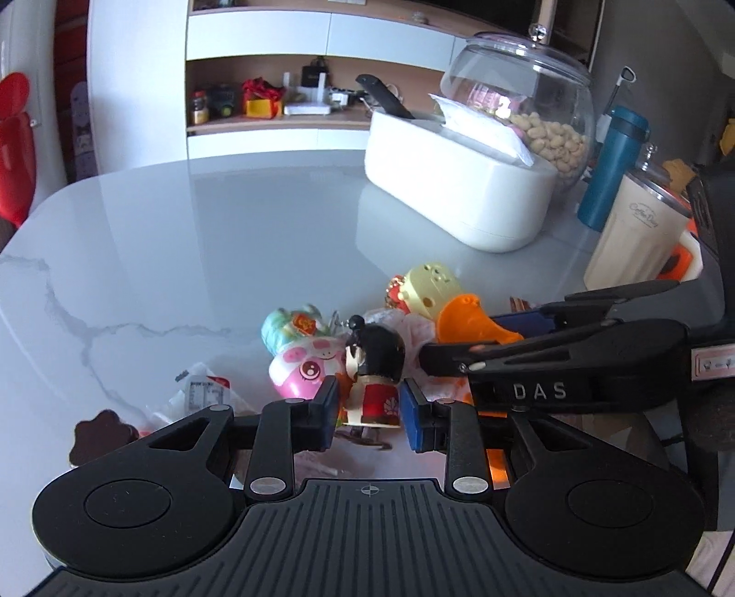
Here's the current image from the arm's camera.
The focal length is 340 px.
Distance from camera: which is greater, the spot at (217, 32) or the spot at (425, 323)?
the spot at (217, 32)
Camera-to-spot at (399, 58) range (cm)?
124.0 centimetres
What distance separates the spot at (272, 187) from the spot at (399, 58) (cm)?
127.6 centimetres
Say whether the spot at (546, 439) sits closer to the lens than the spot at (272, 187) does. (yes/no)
yes
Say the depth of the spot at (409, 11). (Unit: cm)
122.5 centimetres
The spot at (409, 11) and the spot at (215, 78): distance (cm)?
98.7 centimetres
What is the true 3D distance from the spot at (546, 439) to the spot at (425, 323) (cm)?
11.9 centimetres
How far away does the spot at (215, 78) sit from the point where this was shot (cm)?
123.5 centimetres
